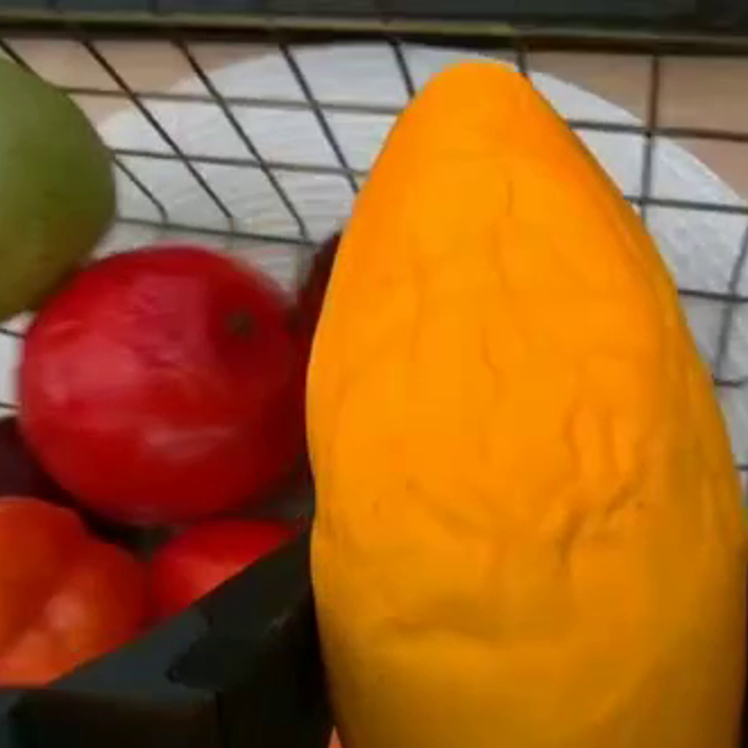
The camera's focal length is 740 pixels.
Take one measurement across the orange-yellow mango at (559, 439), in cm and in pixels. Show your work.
True span ≈ 4.6 cm
Endpoints: (309, 439), (728, 439)
Span in pixels = 728 − 309 = 419 px
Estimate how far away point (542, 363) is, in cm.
7.2
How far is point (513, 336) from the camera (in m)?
0.073
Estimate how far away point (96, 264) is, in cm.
18.1
